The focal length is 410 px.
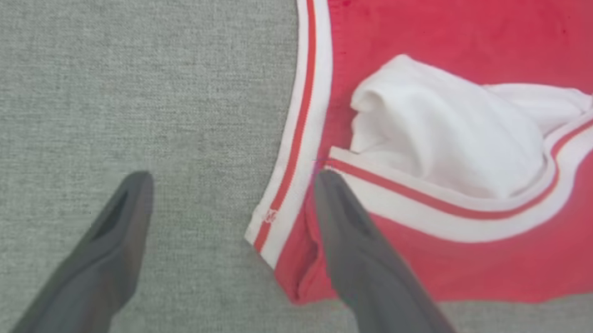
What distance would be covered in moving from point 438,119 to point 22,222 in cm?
15.7

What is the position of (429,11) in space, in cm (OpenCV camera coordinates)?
(6.3, -7.4, 19.9)

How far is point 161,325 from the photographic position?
5.85 inches

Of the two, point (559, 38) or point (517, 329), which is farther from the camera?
point (559, 38)

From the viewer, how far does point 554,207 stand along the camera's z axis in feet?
0.538

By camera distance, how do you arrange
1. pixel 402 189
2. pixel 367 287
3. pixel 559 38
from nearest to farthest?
pixel 367 287
pixel 402 189
pixel 559 38

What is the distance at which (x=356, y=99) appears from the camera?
6.45 inches

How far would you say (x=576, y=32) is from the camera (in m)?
0.217

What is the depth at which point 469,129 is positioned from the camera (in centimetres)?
15.3

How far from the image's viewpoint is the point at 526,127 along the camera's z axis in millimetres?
167

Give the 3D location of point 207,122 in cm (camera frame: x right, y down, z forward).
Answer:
(-3.7, -1.9, 16.7)

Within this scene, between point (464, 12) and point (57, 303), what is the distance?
209mm

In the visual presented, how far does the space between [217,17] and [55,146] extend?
8.9 centimetres

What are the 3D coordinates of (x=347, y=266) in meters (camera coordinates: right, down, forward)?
(0.010, 0.020, 0.085)

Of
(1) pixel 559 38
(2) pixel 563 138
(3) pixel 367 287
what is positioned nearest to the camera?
(3) pixel 367 287

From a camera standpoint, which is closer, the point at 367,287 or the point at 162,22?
the point at 367,287

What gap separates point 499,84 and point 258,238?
132 mm

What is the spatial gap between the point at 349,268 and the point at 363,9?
145 millimetres

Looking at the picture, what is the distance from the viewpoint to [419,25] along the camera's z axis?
7.74 inches

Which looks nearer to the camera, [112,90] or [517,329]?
[112,90]

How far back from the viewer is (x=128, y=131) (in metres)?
0.158

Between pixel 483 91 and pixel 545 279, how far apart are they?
0.283 ft

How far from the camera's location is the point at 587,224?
7.54 inches
